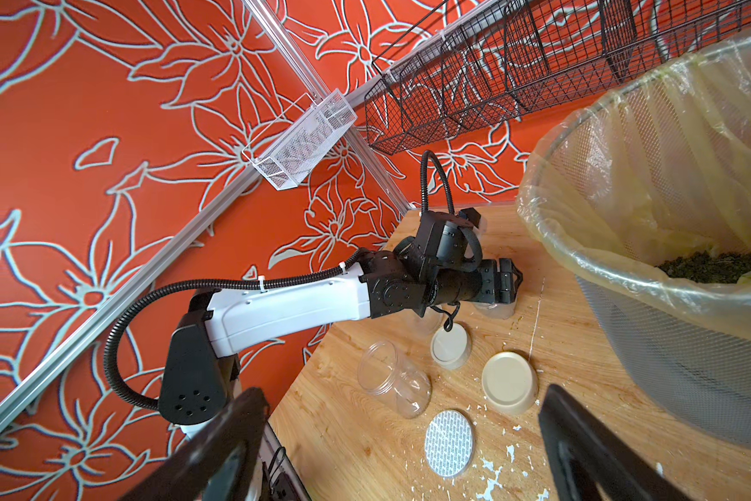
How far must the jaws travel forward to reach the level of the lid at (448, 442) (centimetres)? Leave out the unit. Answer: 20.4
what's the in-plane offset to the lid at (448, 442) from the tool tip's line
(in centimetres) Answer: right 6.6, down 37.6
